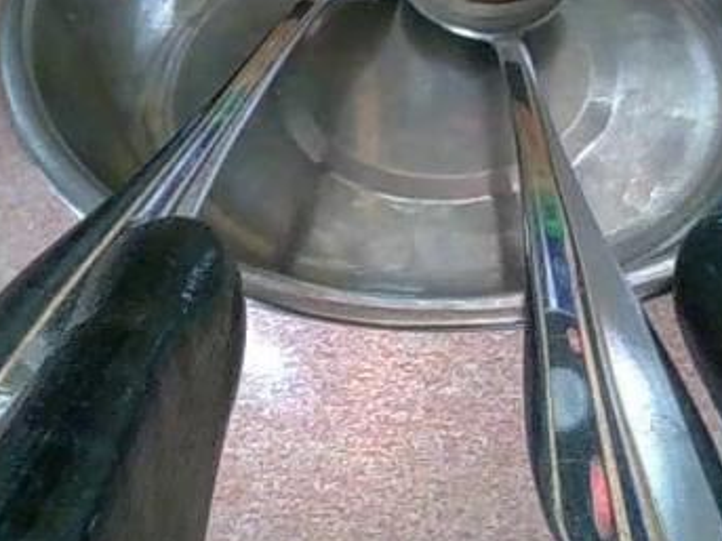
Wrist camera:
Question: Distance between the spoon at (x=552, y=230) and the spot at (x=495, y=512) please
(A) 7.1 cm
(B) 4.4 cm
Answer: B

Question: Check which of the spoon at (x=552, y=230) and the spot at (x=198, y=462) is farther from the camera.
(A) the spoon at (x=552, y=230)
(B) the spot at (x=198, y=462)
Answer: A

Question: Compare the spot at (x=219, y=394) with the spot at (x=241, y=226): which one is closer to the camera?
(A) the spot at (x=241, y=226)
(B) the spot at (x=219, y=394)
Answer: B

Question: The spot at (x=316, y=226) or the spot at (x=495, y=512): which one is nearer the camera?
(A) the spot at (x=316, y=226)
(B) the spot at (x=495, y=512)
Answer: B

